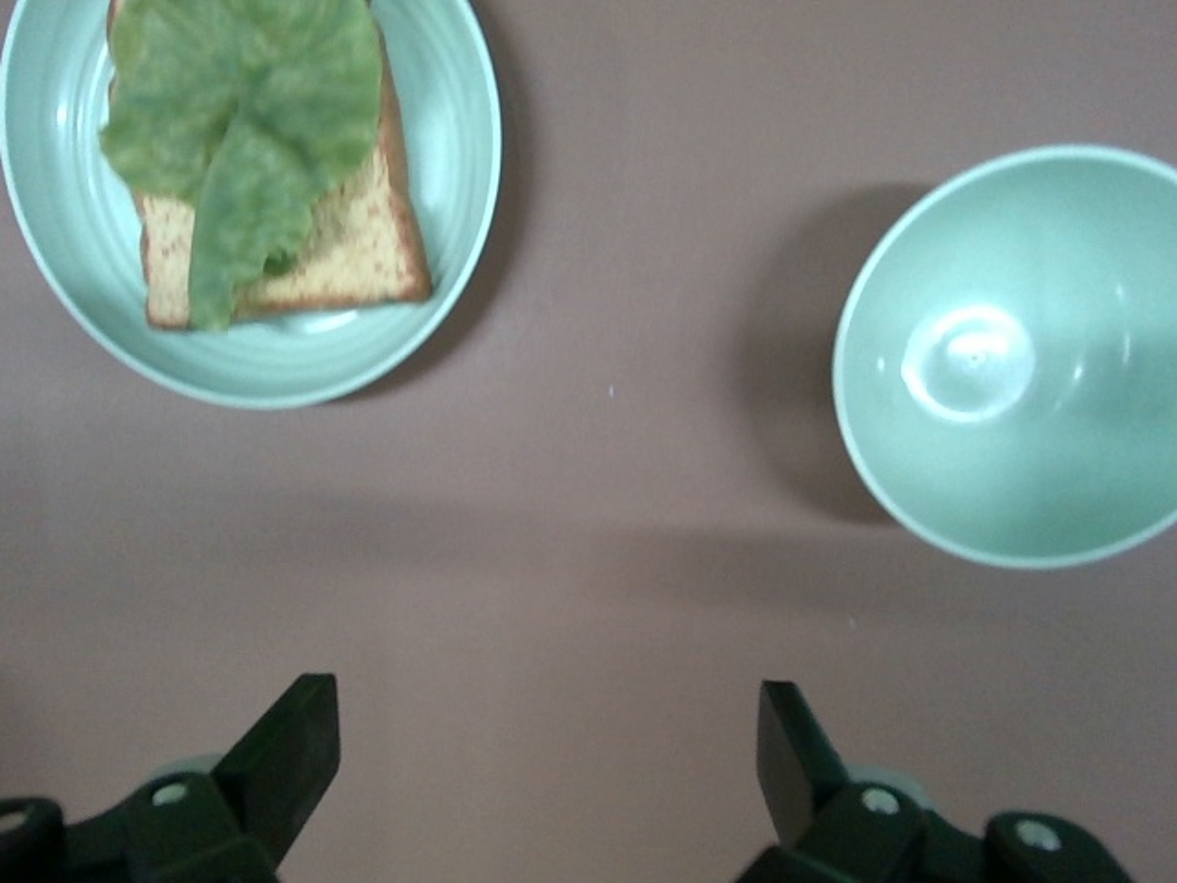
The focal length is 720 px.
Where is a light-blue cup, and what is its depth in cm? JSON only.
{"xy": [1006, 344], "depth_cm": 27.4}
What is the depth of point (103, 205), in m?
0.293
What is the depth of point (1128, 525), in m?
0.237
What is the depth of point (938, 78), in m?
0.267
